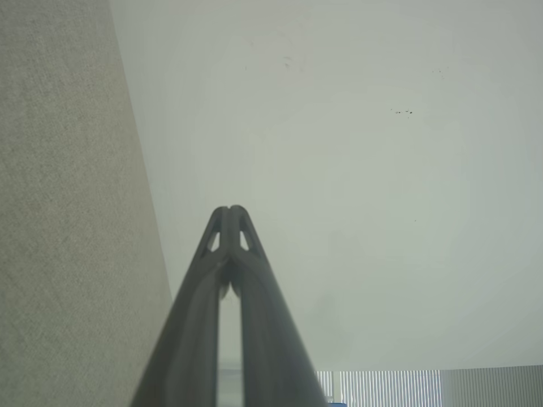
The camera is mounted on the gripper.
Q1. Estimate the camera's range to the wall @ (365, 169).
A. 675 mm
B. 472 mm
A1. A

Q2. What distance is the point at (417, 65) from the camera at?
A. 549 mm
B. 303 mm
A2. A

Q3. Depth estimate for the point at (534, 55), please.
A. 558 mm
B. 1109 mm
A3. A

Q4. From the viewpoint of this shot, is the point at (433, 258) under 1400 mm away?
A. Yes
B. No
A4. A

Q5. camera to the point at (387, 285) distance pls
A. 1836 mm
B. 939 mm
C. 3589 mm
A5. B

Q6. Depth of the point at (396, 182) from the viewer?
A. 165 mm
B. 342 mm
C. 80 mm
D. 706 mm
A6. D

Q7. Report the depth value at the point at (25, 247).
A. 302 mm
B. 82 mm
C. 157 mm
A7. C

